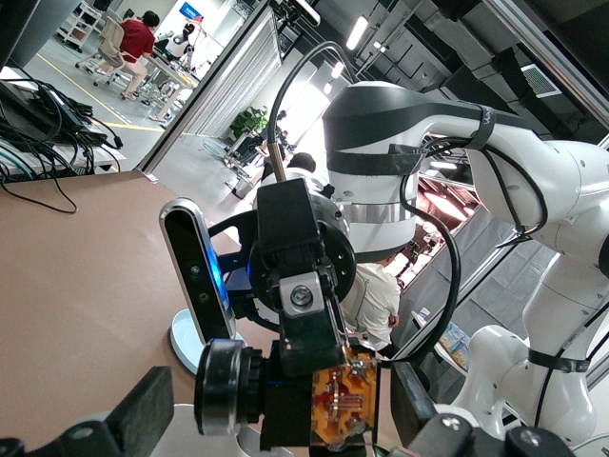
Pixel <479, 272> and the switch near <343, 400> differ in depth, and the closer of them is the switch near <343, 400>.
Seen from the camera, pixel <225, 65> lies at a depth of 119.2cm.
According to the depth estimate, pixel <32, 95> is 96.3cm from the camera.
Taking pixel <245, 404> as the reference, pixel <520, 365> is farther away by 48.5cm.
